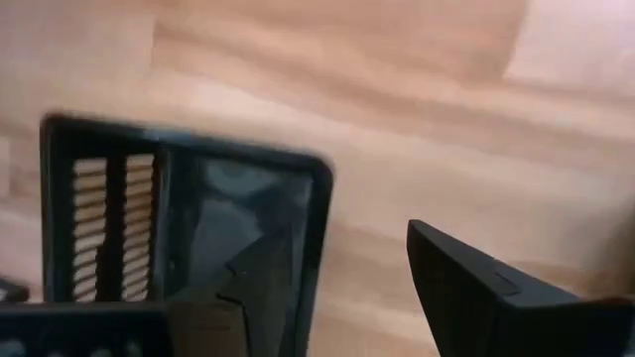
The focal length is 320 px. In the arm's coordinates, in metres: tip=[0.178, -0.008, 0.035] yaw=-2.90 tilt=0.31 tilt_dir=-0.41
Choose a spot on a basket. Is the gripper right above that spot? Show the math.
Basket: pixel (179, 218)
Going straight down, the gripper lands at: (371, 200)
Gap right in the image ~ -0.106 m
Gap up in the image ~ -0.015 m
Image right, in the arm's axes = (cos(yaw), sin(yaw)) = (cos(-2.90), sin(-2.90)) = (-0.971, -0.239)
Image up, in the arm's axes = (-sin(yaw), cos(yaw)) = (0.239, -0.971)
Move = gap right * image right + gap up * image up = -0.106 * (-0.971, -0.239) + (-0.015) * (0.239, -0.971) = (0.099, 0.040) m
Target = tip + move = (0.178, -0.008) + (0.099, 0.040) = (0.277, 0.032) m
Distance to move = sqrt(0.099**2 + 0.040**2) = 0.107 m
Lined up (within 0.02 m)? 0.107 >= 0.02, so no
